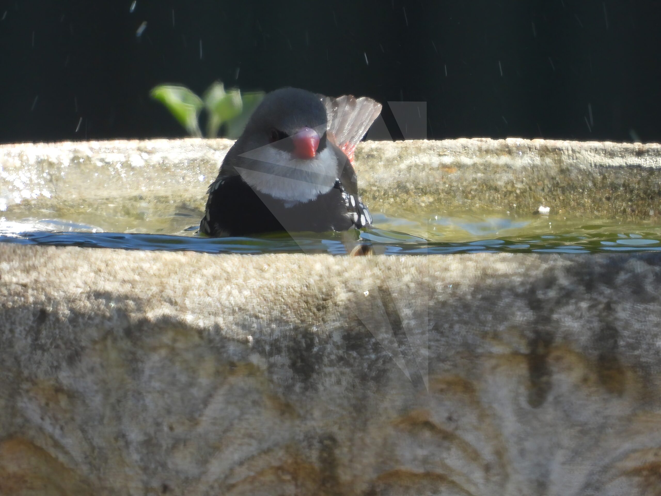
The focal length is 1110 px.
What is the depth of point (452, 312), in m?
0.189
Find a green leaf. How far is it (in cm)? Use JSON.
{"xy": [221, 106], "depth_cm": 44.2}
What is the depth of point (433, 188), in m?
0.349
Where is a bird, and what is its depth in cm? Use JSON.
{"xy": [292, 168], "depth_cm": 31.3}
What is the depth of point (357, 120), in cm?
38.8
